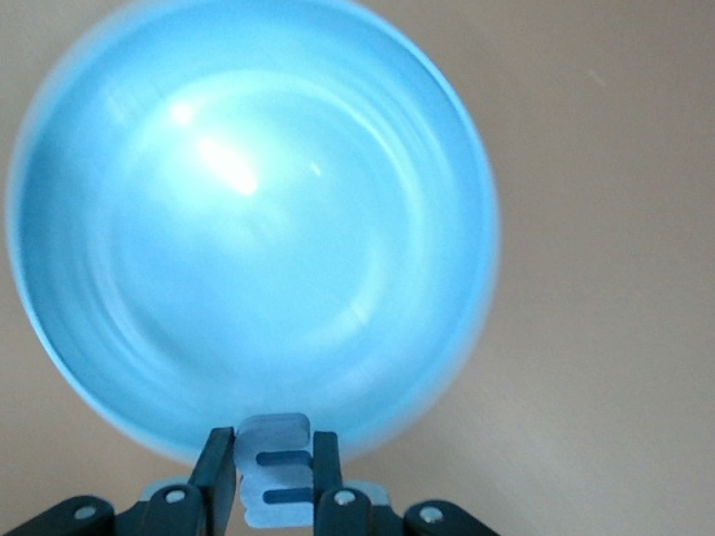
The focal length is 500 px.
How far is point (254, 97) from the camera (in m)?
0.22
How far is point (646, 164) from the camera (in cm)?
24.3
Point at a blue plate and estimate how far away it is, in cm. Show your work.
Pixel: (254, 217)
Opposite edges: (8, 224), (495, 212)
Span in the image = √((495 - 8)² + (224 - 212)²) = 487 px
Real span ≈ 19.9 cm
Distance from the camera = focal length × real span / span in the image = 500 × 19.9 / 487 = 20.4 cm
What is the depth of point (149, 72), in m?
0.21
